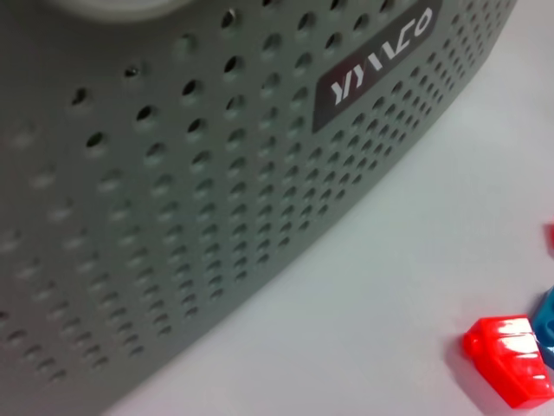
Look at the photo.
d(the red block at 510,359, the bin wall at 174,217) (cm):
14
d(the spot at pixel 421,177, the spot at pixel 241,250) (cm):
13
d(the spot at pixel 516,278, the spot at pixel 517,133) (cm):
9
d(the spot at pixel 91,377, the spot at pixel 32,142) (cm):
10
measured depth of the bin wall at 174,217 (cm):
13
